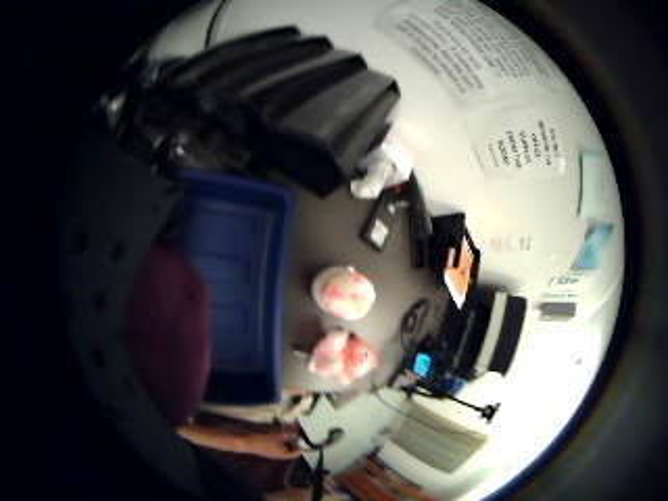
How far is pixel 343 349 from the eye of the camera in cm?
31.5

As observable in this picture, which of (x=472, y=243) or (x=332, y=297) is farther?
(x=472, y=243)

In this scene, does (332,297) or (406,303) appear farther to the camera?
(406,303)

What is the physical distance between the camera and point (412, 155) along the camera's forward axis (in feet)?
1.232

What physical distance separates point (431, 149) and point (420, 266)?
0.383 meters

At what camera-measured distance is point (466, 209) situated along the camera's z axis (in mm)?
490

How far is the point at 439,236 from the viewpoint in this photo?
54.9 centimetres

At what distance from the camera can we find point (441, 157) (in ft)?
1.264

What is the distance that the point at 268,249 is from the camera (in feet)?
0.936

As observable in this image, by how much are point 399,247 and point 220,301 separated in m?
0.501

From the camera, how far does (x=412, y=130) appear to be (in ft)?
1.186

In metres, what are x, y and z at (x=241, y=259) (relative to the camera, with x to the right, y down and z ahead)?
(-0.181, 0.034, 0.262)

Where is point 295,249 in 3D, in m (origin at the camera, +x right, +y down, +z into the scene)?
(-0.095, 0.017, 0.334)

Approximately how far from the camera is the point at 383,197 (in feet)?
1.437

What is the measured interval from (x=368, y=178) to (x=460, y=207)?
40.8cm

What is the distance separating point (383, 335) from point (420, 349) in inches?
11.09

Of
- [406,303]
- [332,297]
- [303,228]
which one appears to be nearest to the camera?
[332,297]

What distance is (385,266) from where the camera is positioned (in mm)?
461

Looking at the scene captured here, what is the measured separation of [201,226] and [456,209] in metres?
0.773

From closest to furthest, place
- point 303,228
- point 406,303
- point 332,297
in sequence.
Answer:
1. point 332,297
2. point 303,228
3. point 406,303

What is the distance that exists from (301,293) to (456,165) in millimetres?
559

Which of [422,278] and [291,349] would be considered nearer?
[291,349]

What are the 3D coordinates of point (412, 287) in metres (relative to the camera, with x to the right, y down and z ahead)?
(0.263, 0.164, 0.524)
